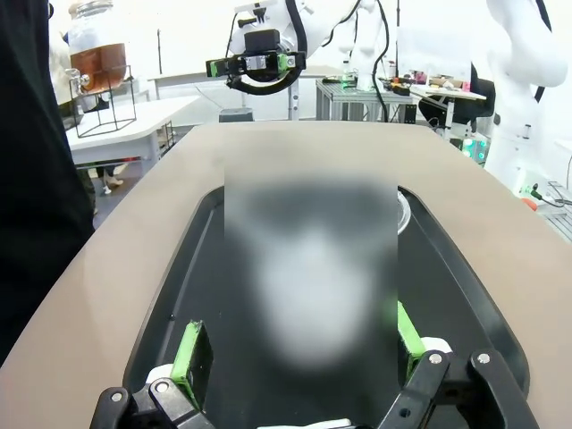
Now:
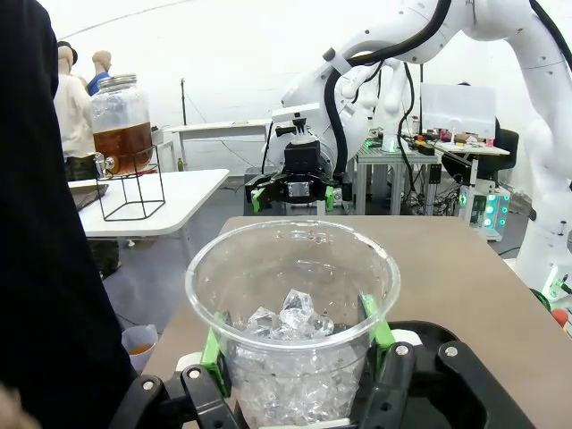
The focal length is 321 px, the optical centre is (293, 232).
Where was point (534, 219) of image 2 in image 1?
[498, 123]
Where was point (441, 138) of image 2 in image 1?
[416, 82]
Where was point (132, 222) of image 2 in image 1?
[104, 134]
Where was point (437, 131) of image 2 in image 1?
[413, 75]
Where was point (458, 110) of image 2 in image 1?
[434, 53]
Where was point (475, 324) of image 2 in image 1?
[434, 191]
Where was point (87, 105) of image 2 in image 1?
[63, 52]
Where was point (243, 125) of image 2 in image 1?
hidden
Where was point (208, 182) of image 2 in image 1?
[177, 105]
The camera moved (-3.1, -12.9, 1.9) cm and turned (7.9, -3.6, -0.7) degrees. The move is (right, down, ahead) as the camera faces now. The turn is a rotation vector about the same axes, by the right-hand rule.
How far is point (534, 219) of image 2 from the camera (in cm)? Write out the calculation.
Same point in image 1: (498, 123)
Lens distortion: too large to triangulate
Depth ≈ 58.4 cm
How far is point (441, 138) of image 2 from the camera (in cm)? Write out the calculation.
Same point in image 1: (416, 82)
Lens distortion: too large to triangulate
Depth ≈ 225.0 cm
